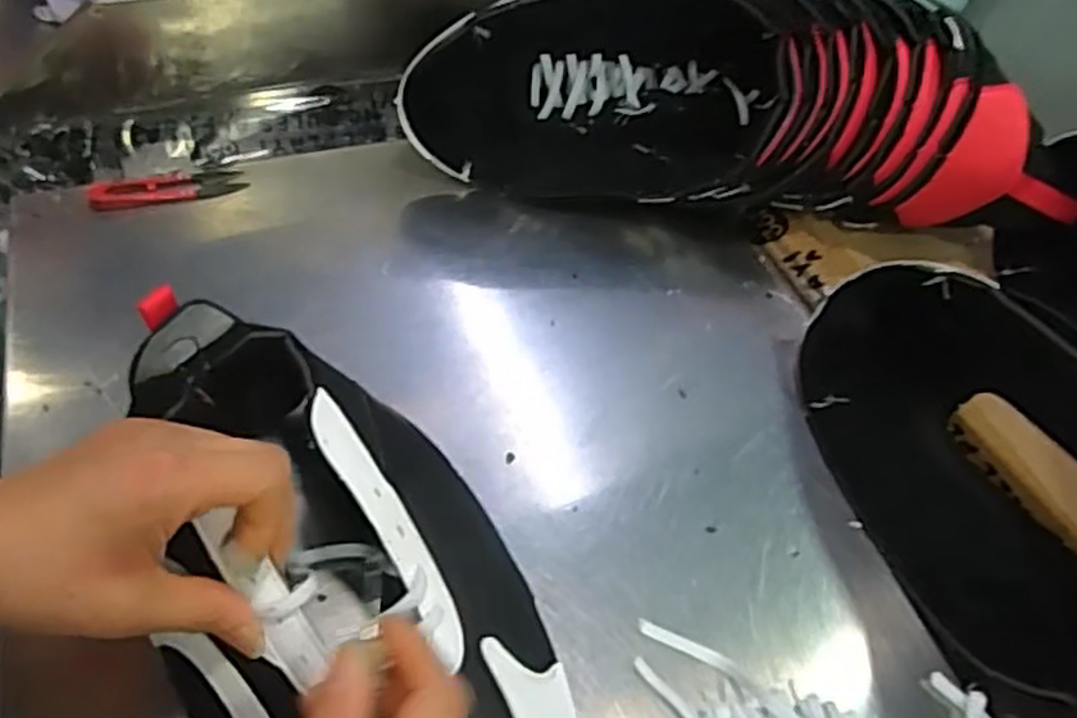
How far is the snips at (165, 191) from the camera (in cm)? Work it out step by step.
Opposite edges: (85, 198), (244, 180)
Physical size ≈ 11.1 cm
Size in pixels = √((244 - 85)² + (198 - 180)²) = 160 px
Focal length ≈ 820 px
Depth = focal length × physical size / size in pixels = 820 × 11.1 / 160 = 56.9 cm
